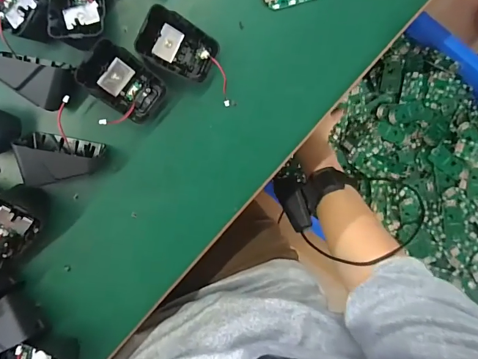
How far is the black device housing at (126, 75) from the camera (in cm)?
29.9
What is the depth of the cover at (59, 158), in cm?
29.6
